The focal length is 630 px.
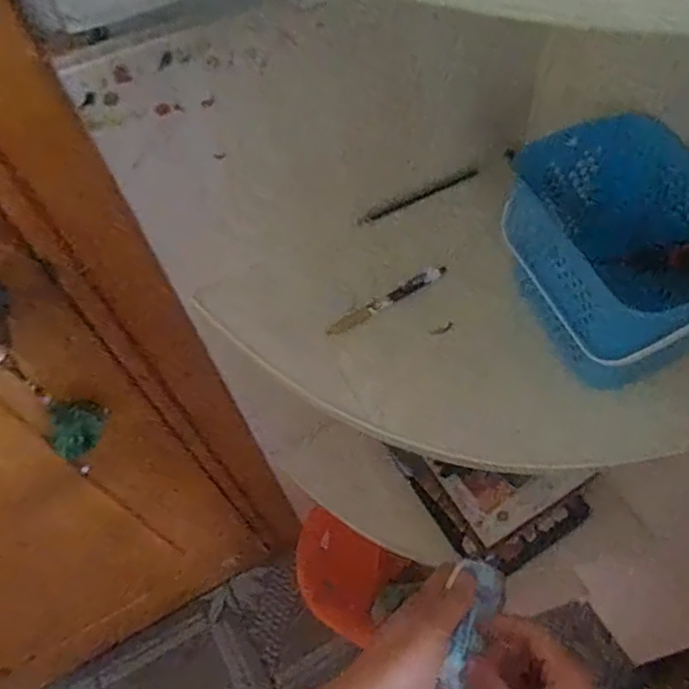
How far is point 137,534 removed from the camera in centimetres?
115.8

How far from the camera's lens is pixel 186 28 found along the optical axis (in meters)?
0.49

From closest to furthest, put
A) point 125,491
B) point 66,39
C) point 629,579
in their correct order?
point 66,39
point 629,579
point 125,491

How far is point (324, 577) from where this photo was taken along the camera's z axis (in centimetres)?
112.9

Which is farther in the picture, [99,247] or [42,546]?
[42,546]

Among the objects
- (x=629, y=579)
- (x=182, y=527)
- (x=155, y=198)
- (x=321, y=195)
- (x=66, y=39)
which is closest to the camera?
(x=66, y=39)

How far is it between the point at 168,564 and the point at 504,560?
0.68 metres

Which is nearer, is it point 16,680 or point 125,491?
point 125,491

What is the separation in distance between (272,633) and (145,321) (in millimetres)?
906

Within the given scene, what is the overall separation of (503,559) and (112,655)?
2.825ft

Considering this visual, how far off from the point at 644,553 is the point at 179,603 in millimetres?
917

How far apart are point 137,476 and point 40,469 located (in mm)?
141

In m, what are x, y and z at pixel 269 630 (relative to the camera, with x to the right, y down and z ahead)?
(-0.156, 0.609, 1.333)

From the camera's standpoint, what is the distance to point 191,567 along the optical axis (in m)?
1.24

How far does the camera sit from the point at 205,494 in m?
1.16

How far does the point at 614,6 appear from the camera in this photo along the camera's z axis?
210 millimetres

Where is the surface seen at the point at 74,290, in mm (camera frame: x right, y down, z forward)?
(-250, -49, 639)

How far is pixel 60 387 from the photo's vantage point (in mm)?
731

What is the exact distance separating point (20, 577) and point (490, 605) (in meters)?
0.93

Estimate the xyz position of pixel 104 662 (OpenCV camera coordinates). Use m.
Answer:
(-0.464, 0.625, 1.271)

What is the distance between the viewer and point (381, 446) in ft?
3.09

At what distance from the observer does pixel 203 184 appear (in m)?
0.58
